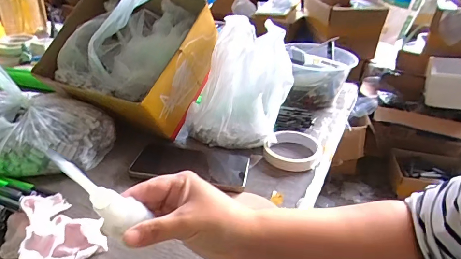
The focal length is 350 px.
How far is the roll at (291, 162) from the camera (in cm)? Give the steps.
Opposite edges: (263, 151), (322, 151)
Physical size ≈ 9.3 cm
Apparent size = 322 - 263 = 59 px
Depth = focal length · physical size / apparent size = 350 · 9.3 / 59 = 55.2 cm
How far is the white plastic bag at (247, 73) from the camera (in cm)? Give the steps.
Opposite edges: (269, 19), (223, 147)
Physical size ≈ 22.6 cm
Apparent size = √((269 - 223)² + (147 - 19)²) = 136 px
Depth = focal length · physical size / apparent size = 350 · 22.6 / 136 = 58.2 cm
